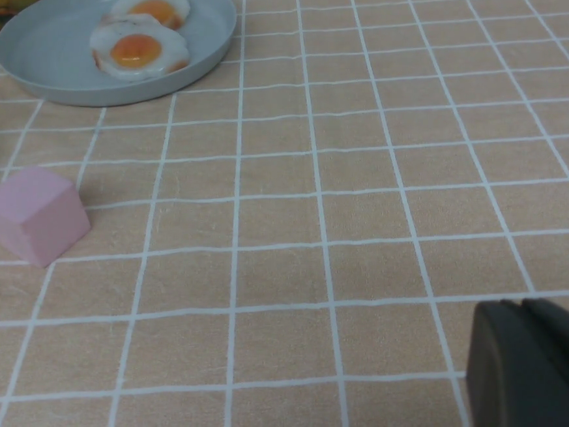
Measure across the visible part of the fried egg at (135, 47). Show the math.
Actual size ≈ 7.0 cm
Edges: (93, 56), (182, 37)
Size in pixels = sqrt((182 - 93)^2 + (56 - 37)^2) = 91 px
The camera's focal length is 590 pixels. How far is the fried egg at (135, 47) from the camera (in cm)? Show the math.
Distance from the camera = focal length * actual size / size in pixels = 590 * 7.0 / 91 = 45.4 cm
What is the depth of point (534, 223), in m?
0.32
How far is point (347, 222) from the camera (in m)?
0.33
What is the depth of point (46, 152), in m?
0.39
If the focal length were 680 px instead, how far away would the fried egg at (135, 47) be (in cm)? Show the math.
Distance from the camera = focal length * actual size / size in pixels = 680 * 7.0 / 91 = 52.3 cm
